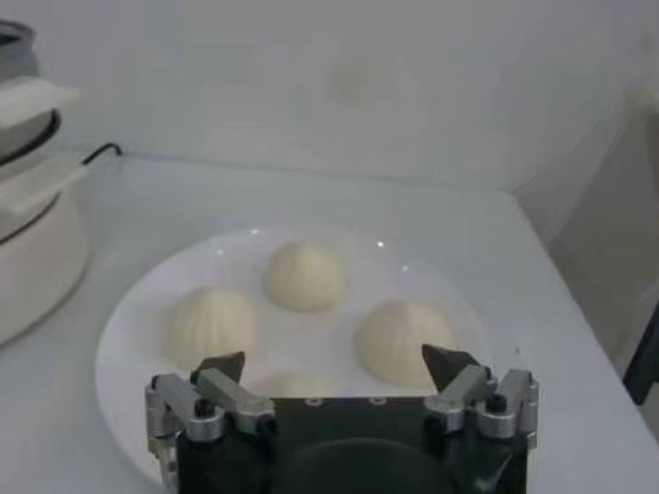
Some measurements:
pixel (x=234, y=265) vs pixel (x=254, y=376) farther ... pixel (x=234, y=265)
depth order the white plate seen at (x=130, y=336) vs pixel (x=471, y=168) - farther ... pixel (x=471, y=168)
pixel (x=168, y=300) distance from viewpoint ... 405 mm
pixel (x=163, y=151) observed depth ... 673 mm
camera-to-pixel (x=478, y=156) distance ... 645 mm
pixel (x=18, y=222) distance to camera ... 336 mm
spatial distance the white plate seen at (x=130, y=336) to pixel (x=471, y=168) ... 512 mm
